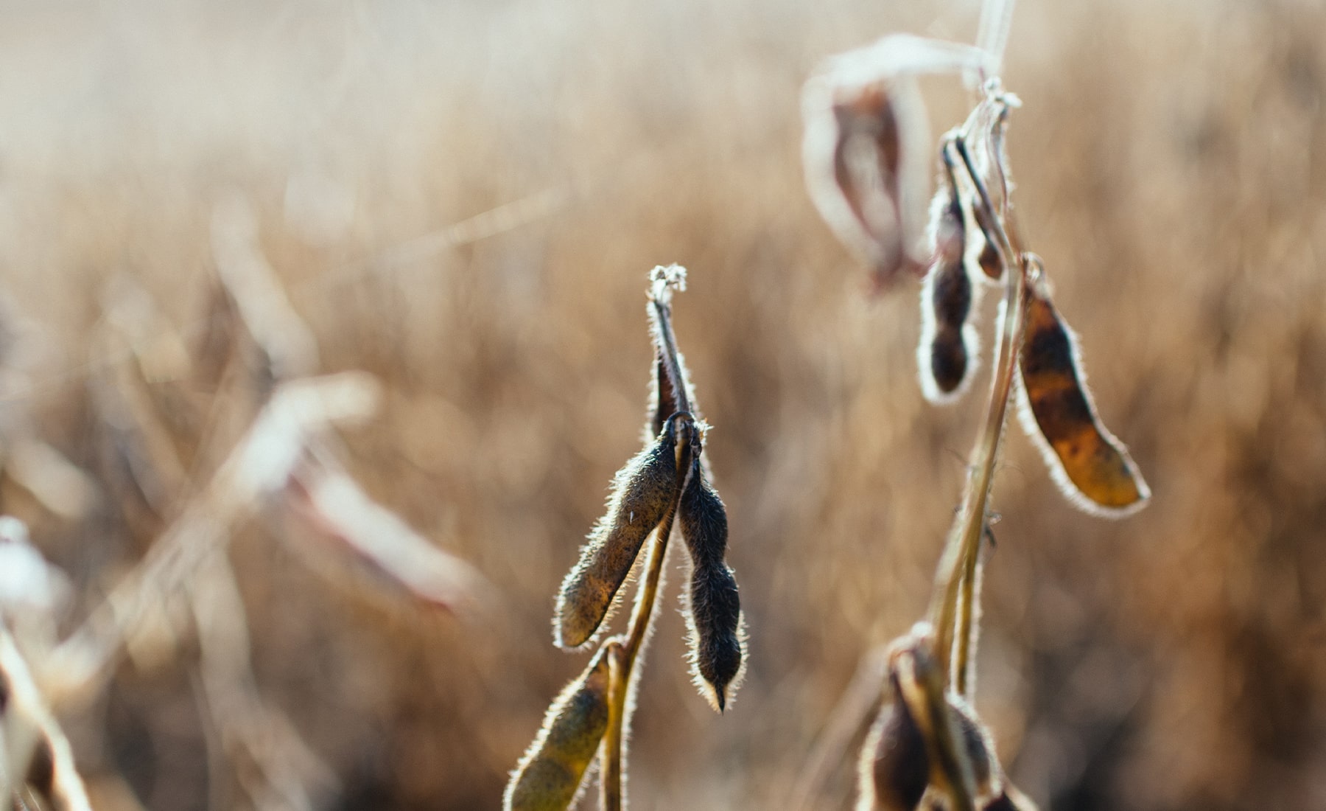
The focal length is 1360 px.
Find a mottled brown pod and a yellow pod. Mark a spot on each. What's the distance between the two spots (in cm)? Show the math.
Mottled brown pod: at (711, 592), depth ≈ 20.7 cm
Yellow pod: at (1073, 417), depth ≈ 24.2 cm
Difference across the image ≈ 7.1 cm
Depth difference = 24.2 − 20.7 = 3.5 cm
Distance = √(difference across the image² + depth difference²) = √(7.1² + 3.5²) = 7.9 cm
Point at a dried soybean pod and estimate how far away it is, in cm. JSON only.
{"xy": [946, 301], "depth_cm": 24.5}
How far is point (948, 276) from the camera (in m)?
0.243
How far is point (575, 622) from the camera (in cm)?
20.8
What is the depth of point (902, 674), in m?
0.229
